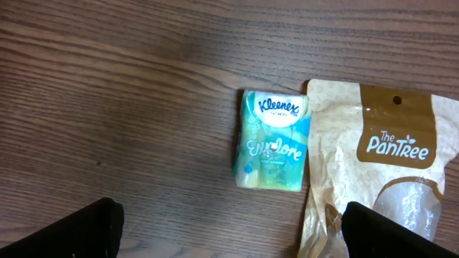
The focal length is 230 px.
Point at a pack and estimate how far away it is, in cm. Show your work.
Location: (272, 140)
Opposite edges: (266, 188), (277, 94)
Apparent size = sqrt((277 - 266)**2 + (188 - 94)**2) = 95 px
Real size ~ 7.2 cm
Depth = focal length * real size / apparent size = 230 * 7.2 / 95 = 17.4 cm
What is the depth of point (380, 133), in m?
0.183
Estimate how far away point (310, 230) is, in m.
0.204
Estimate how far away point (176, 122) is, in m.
0.193
